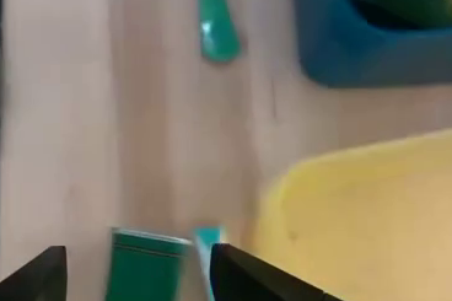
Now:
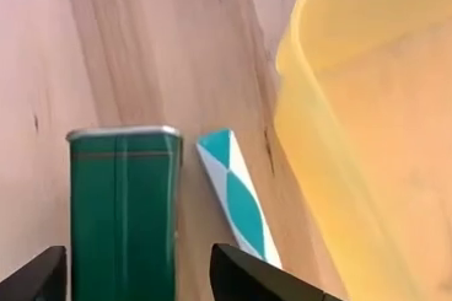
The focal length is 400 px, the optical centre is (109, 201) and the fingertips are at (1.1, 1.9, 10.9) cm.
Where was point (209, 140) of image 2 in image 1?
[203, 230]
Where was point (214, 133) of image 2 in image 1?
[208, 225]
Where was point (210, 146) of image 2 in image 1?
[203, 235]
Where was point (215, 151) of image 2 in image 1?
[206, 239]
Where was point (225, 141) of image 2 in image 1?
[216, 236]
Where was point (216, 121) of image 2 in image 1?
[212, 216]
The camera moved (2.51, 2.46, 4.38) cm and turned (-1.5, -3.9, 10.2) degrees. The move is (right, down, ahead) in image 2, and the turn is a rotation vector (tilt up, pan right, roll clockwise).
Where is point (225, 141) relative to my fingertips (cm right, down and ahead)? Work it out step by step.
In image 1: (216, 236)
Lens distortion: small
With the camera's turn undone = (216, 236) rotated by (1.5, 3.9, -10.2) degrees = (249, 204)
Disparity in y = 204 - 141 = 63 px
Pixels from centre = 204 - 201 = 3 px
Depth = (focal length * move down - pixels from centre * move ahead) / disparity = (400 * 2.46 - 3 * 4.38) / 63 = (984 - 13.14) / 63 = 970.86 / 63 = 15.4 cm
Right of the camera = (x - centre x) * depth / focal length = (225 - 109) * 15.4 / 400 = 4.5 cm
Down from the camera = (y - centre y) * depth / focal length = (141 - 201) * 15.4 / 400 = -2.3 cm
From the fingertips = (right, down, depth) - fingertips = (4.5, -2.3, 15.4) - (1.1, 1.9, 10.9) = (3.4, -4.2, 4.5) cm
Between the fingers? no
